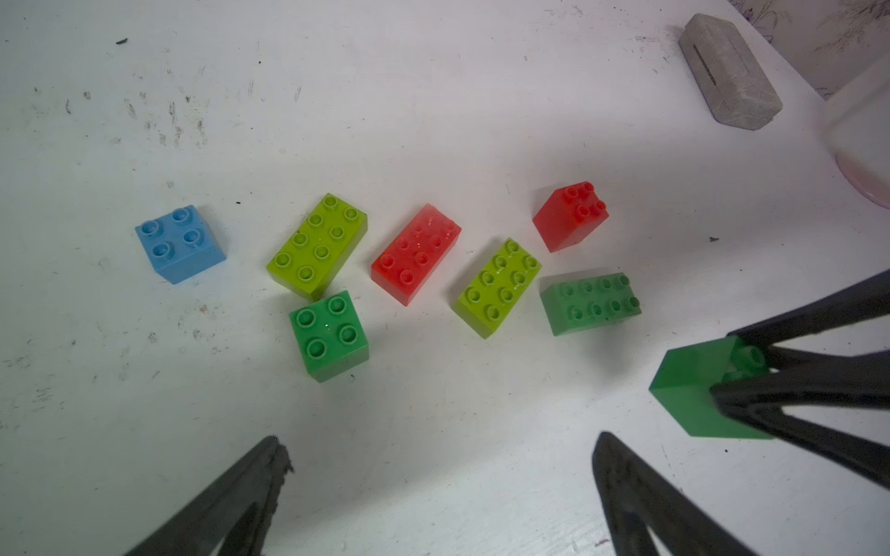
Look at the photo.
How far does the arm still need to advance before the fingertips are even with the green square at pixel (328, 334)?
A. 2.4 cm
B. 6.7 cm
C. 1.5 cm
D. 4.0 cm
B
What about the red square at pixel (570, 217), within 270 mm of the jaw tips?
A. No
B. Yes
B
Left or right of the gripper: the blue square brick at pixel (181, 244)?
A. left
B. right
A
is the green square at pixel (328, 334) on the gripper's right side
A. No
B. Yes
A
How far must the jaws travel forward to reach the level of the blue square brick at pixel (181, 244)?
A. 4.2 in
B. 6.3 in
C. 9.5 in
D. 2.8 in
A
